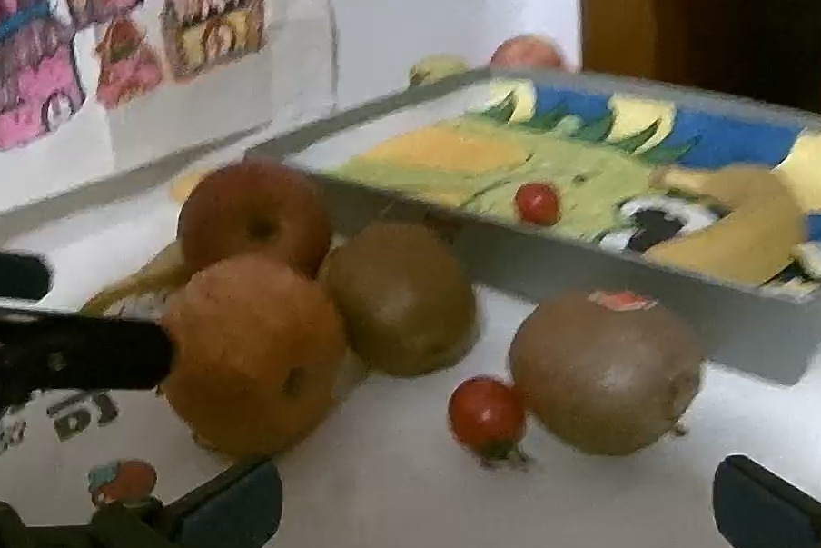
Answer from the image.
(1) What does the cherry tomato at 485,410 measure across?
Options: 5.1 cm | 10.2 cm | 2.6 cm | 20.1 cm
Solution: 2.6 cm
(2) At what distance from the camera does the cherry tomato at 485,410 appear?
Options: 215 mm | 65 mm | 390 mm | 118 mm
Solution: 215 mm
